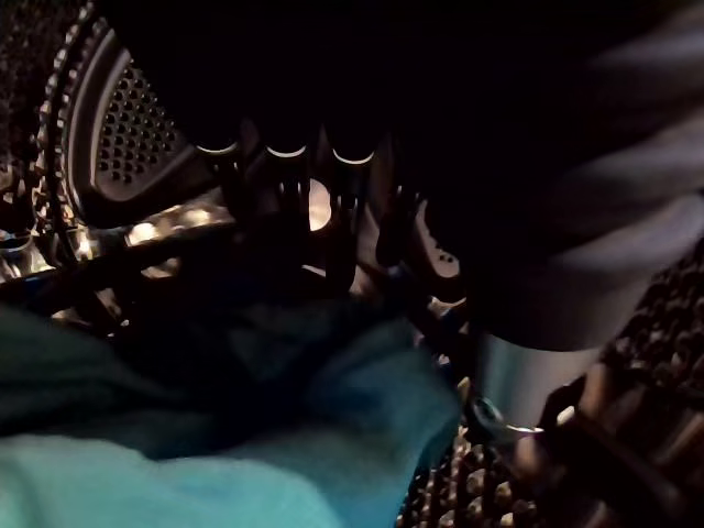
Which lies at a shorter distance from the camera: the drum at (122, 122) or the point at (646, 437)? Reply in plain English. Between the point at (646, 437) and the drum at (122, 122), the nearer to the camera turns out to be the point at (646, 437).
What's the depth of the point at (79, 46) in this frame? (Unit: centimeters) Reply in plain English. From where the picture was taken, the point at (79, 46) is about 35.3 centimeters away.
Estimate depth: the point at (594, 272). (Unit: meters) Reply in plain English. The z-distance from the camera to the point at (594, 272) is 0.090 meters.
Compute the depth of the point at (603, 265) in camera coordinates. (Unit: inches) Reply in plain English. The z-distance from the camera to the point at (603, 265) is 3.5 inches.
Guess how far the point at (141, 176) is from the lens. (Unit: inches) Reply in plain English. In this image, the depth of the point at (141, 176) is roughly 16.1 inches.
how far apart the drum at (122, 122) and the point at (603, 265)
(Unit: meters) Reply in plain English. The drum at (122, 122) and the point at (603, 265) sit about 0.501 meters from each other.
